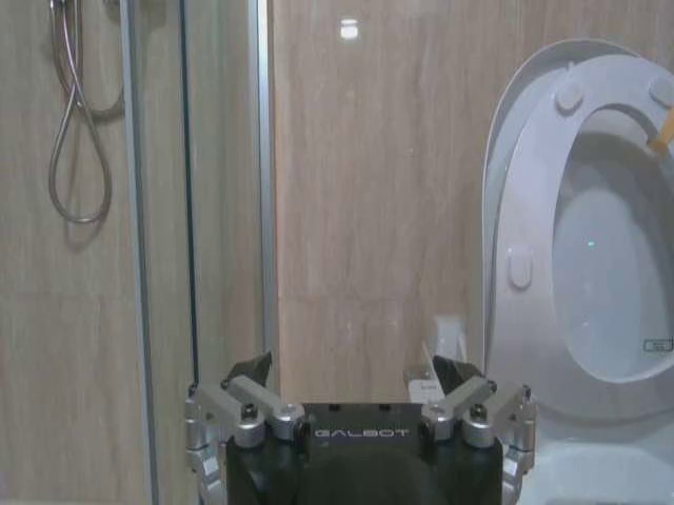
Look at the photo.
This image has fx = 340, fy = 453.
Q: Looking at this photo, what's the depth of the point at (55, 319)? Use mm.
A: Approximately 888 mm.
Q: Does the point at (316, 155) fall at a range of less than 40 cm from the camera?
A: Nope.
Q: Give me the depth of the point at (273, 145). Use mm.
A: Approximately 845 mm.
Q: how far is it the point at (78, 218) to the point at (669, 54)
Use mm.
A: Approximately 1470 mm.
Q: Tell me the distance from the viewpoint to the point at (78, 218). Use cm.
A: Approximately 85.7 cm.
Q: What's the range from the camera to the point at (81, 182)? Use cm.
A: Approximately 86.2 cm.
